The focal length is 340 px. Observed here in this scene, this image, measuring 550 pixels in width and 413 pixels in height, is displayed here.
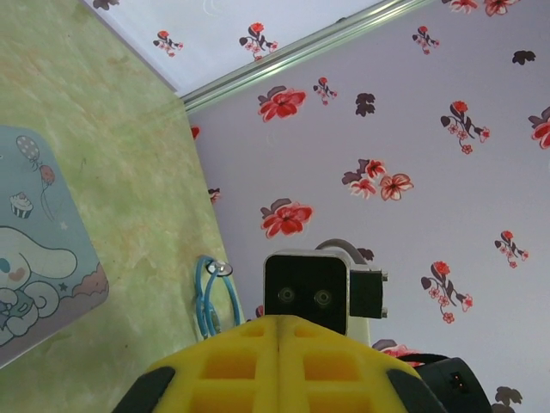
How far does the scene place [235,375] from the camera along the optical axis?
0.073 metres

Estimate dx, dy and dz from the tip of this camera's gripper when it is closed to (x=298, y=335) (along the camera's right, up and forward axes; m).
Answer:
(0.004, 0.000, -0.016)

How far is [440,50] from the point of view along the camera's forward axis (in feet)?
2.418

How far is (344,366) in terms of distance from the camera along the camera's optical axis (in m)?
0.071

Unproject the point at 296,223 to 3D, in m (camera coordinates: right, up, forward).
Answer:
(0.046, -0.038, 0.750)

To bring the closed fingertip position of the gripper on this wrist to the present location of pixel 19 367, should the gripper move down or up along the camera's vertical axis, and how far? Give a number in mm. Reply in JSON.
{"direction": "down", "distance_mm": 85}

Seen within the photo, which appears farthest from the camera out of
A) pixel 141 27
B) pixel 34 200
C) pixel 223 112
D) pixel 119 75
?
pixel 223 112

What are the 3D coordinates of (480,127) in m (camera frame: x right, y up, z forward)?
(0.425, 0.162, 0.692)

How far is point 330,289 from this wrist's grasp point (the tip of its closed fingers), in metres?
0.074

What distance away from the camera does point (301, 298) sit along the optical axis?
0.166 m

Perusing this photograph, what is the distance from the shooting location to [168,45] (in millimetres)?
680

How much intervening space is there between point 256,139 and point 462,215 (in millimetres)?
476

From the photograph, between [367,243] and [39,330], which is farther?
[367,243]

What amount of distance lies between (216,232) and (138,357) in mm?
359

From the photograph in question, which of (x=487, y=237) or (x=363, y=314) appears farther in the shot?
(x=487, y=237)

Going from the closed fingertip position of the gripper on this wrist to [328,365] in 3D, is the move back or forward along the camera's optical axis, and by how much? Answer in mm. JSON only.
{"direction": "back", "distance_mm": 23}

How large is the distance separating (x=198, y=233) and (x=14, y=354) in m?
0.444

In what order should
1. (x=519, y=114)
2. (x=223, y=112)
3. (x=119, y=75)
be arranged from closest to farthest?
(x=119, y=75)
(x=519, y=114)
(x=223, y=112)

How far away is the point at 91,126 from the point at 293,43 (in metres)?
0.539

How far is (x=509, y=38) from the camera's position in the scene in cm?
70.5

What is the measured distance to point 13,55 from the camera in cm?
34.3

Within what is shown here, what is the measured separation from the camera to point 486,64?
70.8 cm

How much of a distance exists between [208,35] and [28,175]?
22.98 inches

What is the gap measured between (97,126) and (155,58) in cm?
33.4

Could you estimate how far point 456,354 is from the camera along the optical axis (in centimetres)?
63.4

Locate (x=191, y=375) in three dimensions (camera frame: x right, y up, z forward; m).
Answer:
(-0.016, -0.031, 0.062)

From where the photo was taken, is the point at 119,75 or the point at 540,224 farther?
the point at 540,224
